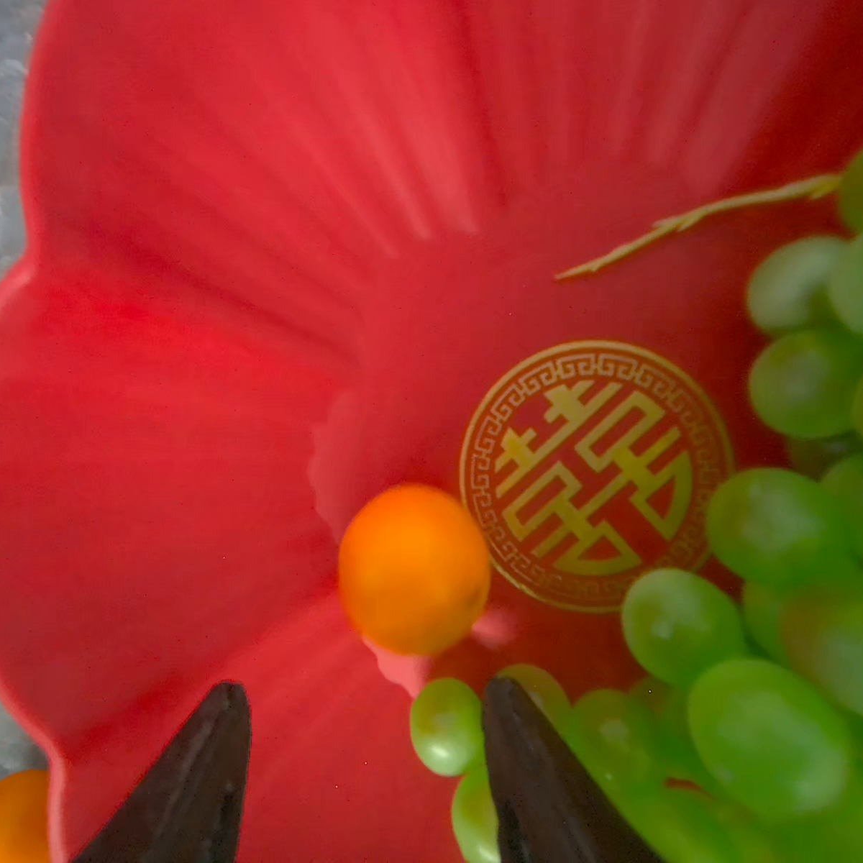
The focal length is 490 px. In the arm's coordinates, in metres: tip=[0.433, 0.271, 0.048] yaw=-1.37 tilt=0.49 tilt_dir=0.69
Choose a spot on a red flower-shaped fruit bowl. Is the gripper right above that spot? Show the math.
Red flower-shaped fruit bowl: pixel (174, 375)
Going straight down, the gripper lands at: (389, 630)
Offset right in the image ≈ -0.046 m
Offset up in the image ≈ 0.061 m
Image right, in the arm's axes = (cos(yaw), sin(yaw)) = (cos(-1.37), sin(-1.37)) = (0.199, -0.980)
Image up, in the arm's axes = (-sin(yaw), cos(yaw)) = (0.980, 0.199)
Move = offset right * image right + offset up * image up = -0.046 * (0.199, -0.980) + 0.061 * (0.980, 0.199) = (0.051, 0.057) m
Target = tip + move = (0.433, 0.271) + (0.051, 0.057) = (0.484, 0.328) m
Distance to move = sqrt(0.051^2 + 0.057^2) = 0.076 m
Lined up (within 0.02 m)? 0.076 >= 0.02, so no
